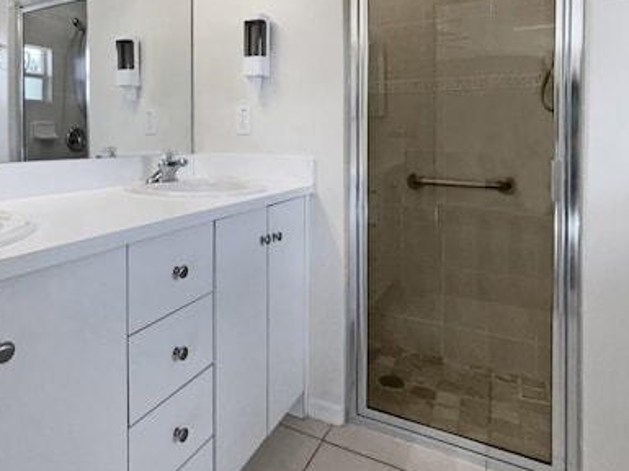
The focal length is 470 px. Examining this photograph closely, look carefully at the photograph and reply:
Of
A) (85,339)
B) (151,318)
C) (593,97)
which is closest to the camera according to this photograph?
(85,339)

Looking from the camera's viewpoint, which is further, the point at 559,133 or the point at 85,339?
the point at 559,133

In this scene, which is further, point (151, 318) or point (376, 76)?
point (376, 76)

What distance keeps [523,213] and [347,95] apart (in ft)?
2.37

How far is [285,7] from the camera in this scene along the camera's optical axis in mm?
1737

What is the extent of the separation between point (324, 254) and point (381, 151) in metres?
0.45

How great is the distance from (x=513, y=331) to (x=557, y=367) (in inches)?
6.4

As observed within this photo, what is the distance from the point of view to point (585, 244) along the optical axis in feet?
4.92

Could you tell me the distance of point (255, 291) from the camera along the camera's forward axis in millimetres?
1410

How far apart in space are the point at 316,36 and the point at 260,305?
993mm

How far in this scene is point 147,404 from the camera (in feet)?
3.13

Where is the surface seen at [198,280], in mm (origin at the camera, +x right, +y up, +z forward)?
(-284, -107, 1111)

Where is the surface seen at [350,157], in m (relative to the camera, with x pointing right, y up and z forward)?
(0.12, 0.29, 1.79)

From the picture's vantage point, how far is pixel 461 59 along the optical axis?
5.66 feet

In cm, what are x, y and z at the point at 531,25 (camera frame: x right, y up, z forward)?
(69, 68, 161)

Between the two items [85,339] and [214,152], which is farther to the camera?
[214,152]

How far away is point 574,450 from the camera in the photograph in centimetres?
167

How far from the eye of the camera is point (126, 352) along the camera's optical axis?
0.88m

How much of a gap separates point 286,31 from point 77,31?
758mm

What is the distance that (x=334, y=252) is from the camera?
1808 millimetres

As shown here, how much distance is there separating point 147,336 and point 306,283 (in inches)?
37.3

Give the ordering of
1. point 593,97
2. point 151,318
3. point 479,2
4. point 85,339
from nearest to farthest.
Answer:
point 85,339 < point 151,318 < point 593,97 < point 479,2

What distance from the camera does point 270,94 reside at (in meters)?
1.80
